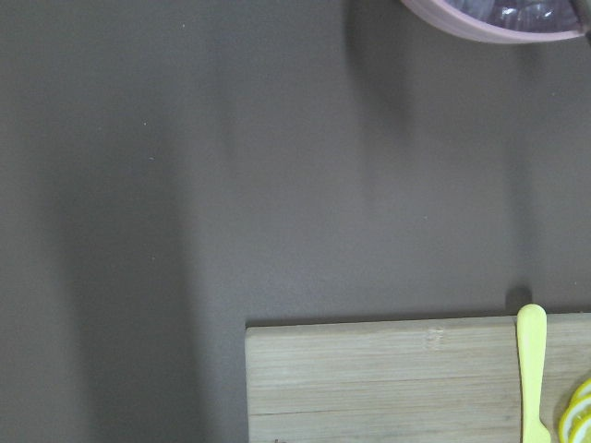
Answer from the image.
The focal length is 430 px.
(1) Straight-line distance, point (46,367) to point (23,284)? Answer in cm. Number only.
Solution: 6.8
(2) Could you estimate how far point (143,194) is from the camera? Answer in cm. Number only.
Solution: 31.6
(3) Report the depth value at point (126,89). Answer in cm. Number only.
Solution: 30.5
(4) How far off is point (398,243) from whoever took this picture? Answer in cm. Number only.
Solution: 33.0
(5) How far away does point (300,203) sit from the point where this was shot? Answer in cm. Number only.
Solution: 32.2
(6) What is the Euclidean distance between point (143,194) and point (398,243)? Answer in cm. Number only.
Solution: 19.6
